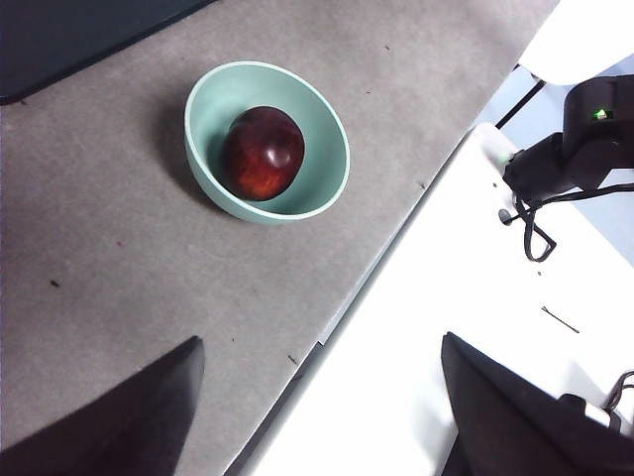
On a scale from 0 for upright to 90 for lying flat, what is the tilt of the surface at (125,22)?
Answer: 89 degrees
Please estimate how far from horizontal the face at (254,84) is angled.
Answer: 75 degrees
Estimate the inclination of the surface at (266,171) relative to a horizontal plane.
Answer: 51 degrees
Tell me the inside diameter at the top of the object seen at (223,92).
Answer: 11.2 centimeters
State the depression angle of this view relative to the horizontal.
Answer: 56 degrees
